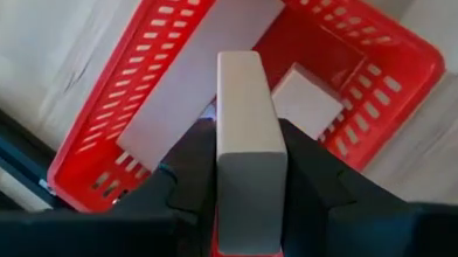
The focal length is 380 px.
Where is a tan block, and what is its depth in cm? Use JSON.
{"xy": [248, 140], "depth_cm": 8.1}
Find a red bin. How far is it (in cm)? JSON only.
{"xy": [413, 60], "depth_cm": 15.0}
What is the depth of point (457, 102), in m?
0.196
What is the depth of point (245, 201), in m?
0.080
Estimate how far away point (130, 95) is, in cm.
20.3
